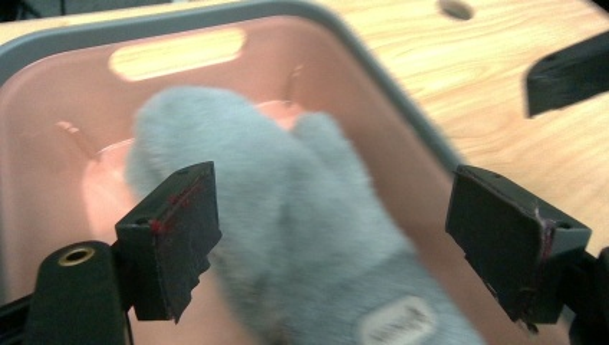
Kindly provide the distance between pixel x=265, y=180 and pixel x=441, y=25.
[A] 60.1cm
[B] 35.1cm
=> B
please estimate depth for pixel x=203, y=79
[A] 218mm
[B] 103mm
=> A
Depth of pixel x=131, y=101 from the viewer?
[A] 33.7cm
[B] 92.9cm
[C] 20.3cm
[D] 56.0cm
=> C
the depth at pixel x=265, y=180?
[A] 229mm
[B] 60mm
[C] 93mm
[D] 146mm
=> D
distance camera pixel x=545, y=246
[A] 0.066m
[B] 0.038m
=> A
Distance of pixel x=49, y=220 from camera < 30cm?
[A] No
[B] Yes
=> B
